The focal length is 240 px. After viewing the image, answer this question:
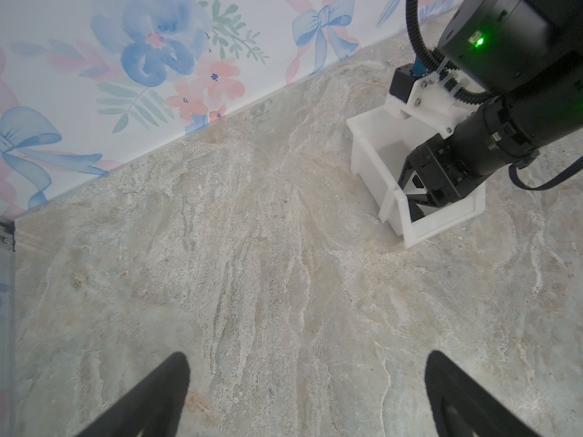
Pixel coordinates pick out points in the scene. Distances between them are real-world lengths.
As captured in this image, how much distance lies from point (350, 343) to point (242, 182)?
0.276 meters

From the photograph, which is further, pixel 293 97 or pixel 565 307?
pixel 293 97

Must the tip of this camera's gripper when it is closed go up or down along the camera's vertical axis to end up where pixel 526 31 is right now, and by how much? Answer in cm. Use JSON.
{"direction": "up", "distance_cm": 16.2}

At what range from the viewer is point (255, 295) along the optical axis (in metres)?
0.326

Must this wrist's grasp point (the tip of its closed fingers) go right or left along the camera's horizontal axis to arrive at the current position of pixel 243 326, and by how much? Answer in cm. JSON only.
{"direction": "left", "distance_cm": 6.5}

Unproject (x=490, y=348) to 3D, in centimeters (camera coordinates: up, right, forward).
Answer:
(-13.9, 22.7, 26.2)

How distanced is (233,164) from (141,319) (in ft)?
0.822

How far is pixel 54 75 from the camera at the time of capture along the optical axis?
1.140 feet

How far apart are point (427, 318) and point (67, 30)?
21.82 inches

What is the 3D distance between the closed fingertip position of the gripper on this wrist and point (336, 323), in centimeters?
21.9

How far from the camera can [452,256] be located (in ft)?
1.034

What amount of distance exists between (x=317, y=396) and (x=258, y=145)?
36.2 centimetres

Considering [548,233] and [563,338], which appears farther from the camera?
[548,233]

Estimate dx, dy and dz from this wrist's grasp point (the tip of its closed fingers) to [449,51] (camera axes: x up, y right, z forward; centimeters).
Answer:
(16.6, 10.9, 7.7)

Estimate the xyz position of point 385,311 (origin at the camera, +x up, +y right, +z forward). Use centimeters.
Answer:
(-10.8, 11.7, 29.5)

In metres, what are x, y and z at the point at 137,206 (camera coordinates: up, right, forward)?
(0.018, -0.249, 0.418)

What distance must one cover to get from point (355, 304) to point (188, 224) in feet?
0.881

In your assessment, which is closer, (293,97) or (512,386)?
(512,386)

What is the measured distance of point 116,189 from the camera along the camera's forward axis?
44.0cm

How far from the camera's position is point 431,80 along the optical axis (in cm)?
22.3

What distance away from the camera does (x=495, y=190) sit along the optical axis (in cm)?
35.2

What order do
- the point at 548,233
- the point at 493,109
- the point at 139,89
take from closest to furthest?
the point at 493,109, the point at 548,233, the point at 139,89

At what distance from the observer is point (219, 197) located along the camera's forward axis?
40.4cm

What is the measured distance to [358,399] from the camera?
258 millimetres

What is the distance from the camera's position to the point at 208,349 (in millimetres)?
304

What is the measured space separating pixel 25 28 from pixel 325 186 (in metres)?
0.406

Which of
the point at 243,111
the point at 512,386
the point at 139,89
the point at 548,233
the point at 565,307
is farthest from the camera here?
the point at 243,111
